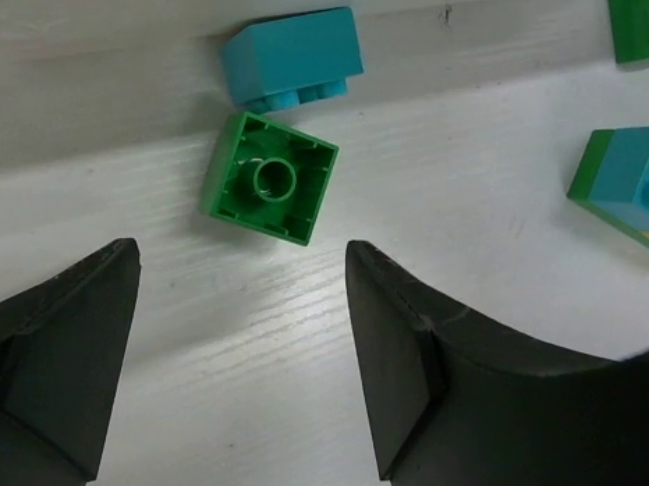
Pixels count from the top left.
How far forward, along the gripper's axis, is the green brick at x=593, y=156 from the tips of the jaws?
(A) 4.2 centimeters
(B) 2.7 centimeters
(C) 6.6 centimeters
C
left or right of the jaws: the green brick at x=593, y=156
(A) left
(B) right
B
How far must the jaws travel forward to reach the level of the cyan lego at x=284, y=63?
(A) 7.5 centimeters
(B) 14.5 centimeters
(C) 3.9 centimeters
C
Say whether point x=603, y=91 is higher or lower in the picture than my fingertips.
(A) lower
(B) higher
B
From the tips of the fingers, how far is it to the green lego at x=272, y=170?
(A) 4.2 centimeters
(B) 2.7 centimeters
B
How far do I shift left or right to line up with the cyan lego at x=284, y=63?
Right by 1.0 centimeters
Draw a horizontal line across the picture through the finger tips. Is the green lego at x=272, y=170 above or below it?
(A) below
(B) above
B
